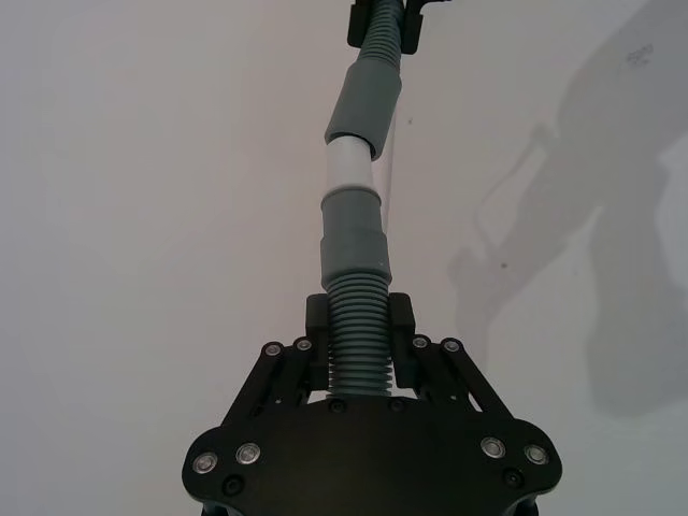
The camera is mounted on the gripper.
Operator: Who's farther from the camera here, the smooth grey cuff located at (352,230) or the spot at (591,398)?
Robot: The spot at (591,398).
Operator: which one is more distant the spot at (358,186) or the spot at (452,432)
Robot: The spot at (358,186).
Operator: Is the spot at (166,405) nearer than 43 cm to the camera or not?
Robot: Yes.
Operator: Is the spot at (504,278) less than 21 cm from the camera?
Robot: No.
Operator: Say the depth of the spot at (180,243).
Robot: Approx. 34.0 cm.
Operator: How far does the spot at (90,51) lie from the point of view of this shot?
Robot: Approx. 33.7 cm.
